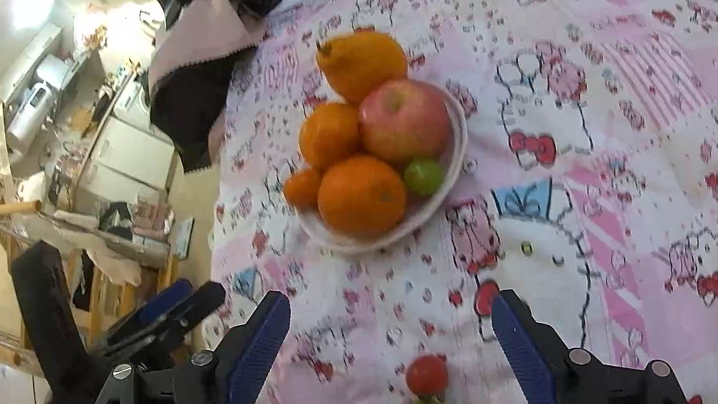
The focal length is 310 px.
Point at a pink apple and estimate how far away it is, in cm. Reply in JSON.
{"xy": [404, 117], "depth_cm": 24.5}
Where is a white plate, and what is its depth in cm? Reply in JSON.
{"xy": [421, 210], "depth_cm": 26.0}
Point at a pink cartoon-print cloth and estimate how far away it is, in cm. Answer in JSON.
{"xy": [614, 30], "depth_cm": 20.7}
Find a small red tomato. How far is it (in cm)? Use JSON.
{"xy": [426, 376], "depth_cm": 19.7}
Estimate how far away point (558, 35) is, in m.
0.246
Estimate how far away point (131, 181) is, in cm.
186.7
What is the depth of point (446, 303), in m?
0.234
